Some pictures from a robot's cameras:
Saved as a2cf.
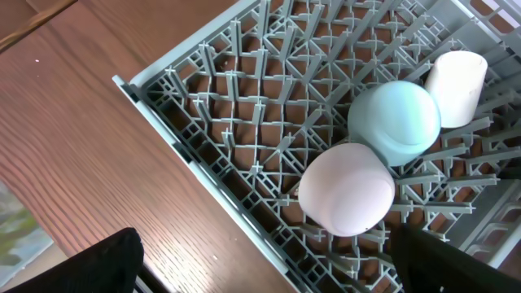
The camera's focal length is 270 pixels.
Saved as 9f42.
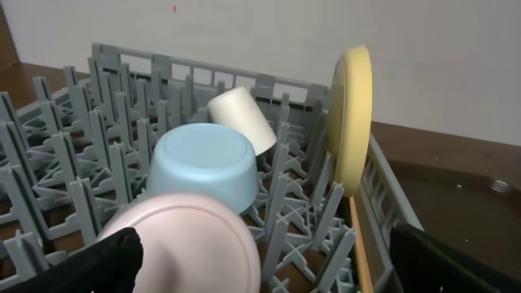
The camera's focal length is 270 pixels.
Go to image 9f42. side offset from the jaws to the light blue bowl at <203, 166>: left by 0.05 m
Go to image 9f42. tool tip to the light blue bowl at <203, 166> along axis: 0.13 m
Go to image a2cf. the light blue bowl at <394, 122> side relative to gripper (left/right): right
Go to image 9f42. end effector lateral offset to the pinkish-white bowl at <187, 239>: left by 0.04 m
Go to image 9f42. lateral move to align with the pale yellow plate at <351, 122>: right by 0.08 m
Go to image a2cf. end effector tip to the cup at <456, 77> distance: 0.37 m
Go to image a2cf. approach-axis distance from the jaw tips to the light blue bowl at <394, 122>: 0.24 m
